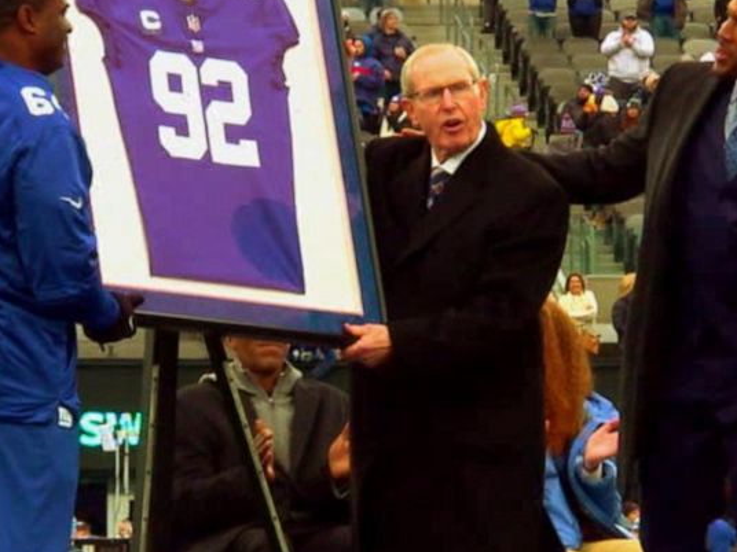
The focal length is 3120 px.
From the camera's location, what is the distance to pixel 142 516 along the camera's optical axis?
277 inches

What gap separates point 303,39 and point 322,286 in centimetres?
61

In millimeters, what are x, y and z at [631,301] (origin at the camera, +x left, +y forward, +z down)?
(-623, 7400, 60)

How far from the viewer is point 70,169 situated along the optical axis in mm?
6398

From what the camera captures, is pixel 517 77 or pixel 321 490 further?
pixel 517 77

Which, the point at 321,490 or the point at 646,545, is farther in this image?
the point at 321,490

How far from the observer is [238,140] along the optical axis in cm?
711

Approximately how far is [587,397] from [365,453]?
2.29 m

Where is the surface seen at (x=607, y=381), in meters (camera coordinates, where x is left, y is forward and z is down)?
(-1.84, 24.05, 0.81)

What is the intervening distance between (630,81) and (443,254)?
24.1 metres

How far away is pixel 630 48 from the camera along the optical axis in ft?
103

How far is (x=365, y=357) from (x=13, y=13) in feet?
3.91

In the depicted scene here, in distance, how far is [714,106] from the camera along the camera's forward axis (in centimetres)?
729

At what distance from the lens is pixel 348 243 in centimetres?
719

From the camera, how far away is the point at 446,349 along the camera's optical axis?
720 centimetres

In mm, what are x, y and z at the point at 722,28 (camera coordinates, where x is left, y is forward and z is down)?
(-824, 7292, -578)

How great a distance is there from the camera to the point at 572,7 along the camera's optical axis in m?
34.2

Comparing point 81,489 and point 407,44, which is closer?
point 81,489

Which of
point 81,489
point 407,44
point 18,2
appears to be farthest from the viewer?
point 407,44

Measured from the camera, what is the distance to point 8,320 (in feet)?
21.1

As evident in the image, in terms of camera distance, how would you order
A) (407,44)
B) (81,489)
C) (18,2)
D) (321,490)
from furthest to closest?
(407,44) → (81,489) → (321,490) → (18,2)

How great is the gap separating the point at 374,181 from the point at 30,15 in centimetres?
130

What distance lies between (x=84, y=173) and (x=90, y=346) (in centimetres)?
1916
